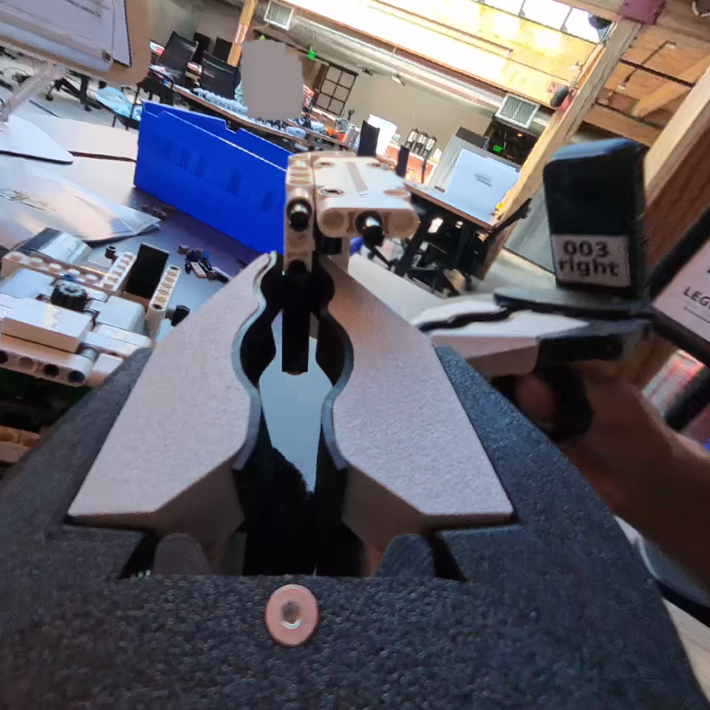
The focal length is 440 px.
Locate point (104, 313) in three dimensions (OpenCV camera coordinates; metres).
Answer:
(-0.105, -0.018, 0.171)

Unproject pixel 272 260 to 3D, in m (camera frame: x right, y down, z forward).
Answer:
(-0.024, -0.028, 0.122)

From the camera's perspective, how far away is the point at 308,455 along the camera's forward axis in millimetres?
263

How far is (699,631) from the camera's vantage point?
1732 millimetres

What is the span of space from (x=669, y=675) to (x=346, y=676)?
36mm

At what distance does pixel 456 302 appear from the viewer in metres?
0.26

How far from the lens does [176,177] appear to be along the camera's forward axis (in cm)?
49.2

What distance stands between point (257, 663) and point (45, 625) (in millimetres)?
24

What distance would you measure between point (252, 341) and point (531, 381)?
15.0 centimetres

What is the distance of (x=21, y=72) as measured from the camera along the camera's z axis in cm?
379.7

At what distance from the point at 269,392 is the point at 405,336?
0.681 feet

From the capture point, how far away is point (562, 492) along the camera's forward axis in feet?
0.24

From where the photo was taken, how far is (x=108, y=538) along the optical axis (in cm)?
6.0

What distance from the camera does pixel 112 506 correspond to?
63mm

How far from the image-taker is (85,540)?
0.196ft

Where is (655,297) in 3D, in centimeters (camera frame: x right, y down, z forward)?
(39.2, -8.3, 63.9)

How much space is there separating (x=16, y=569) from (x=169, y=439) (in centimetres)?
2.6
